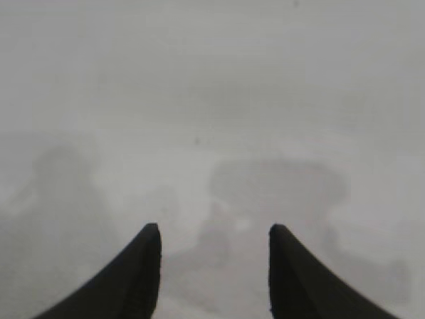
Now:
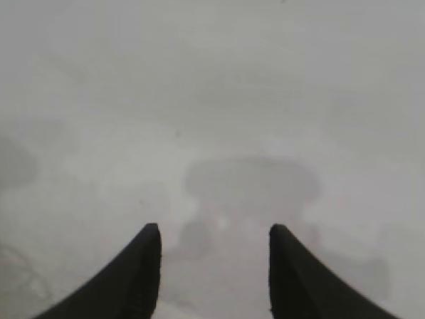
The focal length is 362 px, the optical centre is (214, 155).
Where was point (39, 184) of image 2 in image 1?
[62, 193]
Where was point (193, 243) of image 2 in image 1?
[213, 247]
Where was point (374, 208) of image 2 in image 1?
[394, 208]
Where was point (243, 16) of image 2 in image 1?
[254, 20]
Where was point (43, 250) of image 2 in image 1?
[68, 257]
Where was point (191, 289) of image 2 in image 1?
[212, 293]
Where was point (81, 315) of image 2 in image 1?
on the gripper
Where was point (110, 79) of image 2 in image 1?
[127, 89]
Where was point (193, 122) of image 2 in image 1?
[208, 128]
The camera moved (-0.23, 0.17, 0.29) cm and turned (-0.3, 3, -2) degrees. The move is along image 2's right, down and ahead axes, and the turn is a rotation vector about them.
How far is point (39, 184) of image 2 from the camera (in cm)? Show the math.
Match in image 1: (62, 193)
Lens distortion: small
Corrected for the turn = (62, 193) rotated by (0.3, -3, 2) degrees = (38, 186)
Shift in y = 186 - 184 = 2 px, too small to triangulate
Estimated depth ≈ 25.6 cm
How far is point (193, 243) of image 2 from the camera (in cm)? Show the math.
Match in image 1: (213, 247)
Lens distortion: small
Corrected for the turn = (213, 247) rotated by (0.3, -3, 2) degrees = (191, 245)
Shift in x = 191 - 193 = -2 px, too small to triangulate
Estimated depth ≈ 23.7 cm
